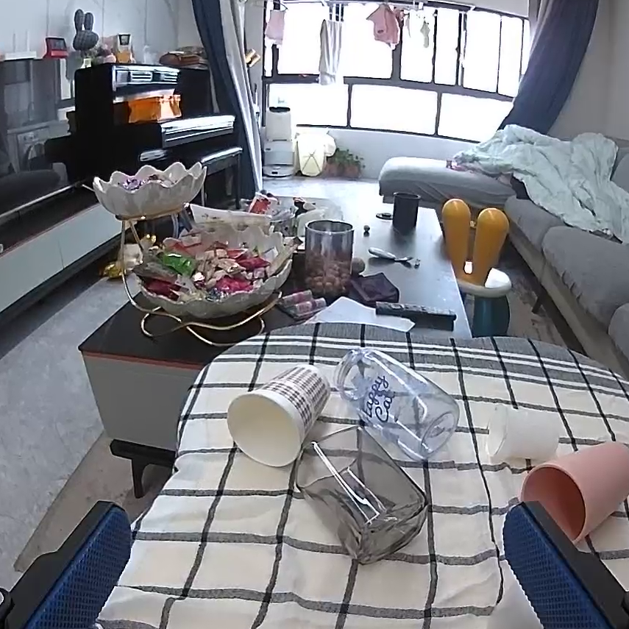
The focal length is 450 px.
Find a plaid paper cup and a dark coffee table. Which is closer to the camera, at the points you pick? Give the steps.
Plaid paper cup: pixel (279, 411), depth ≈ 37.3 cm
Dark coffee table: pixel (418, 275), depth ≈ 105.0 cm
Comparison: 37.3 < 105.0
Closer to the camera: plaid paper cup
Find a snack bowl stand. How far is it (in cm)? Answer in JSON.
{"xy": [212, 275], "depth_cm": 75.2}
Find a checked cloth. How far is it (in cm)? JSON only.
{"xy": [293, 621], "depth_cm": 28.0}
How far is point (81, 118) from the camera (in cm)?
192.0
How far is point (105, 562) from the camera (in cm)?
8.8
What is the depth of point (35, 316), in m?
1.692
